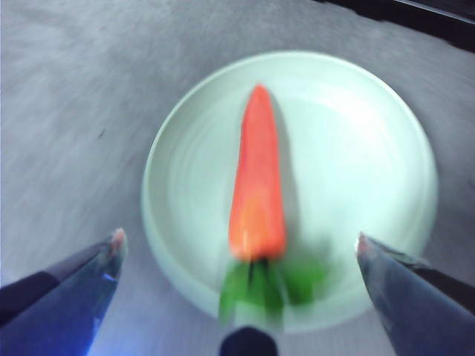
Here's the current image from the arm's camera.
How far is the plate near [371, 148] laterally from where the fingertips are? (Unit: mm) 92 mm right
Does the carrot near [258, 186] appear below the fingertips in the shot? no
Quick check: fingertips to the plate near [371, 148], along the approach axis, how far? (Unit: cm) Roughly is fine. 12 cm
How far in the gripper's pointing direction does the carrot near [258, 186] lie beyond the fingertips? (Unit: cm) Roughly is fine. 9 cm
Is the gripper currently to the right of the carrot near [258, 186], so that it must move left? no
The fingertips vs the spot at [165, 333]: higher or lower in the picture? higher
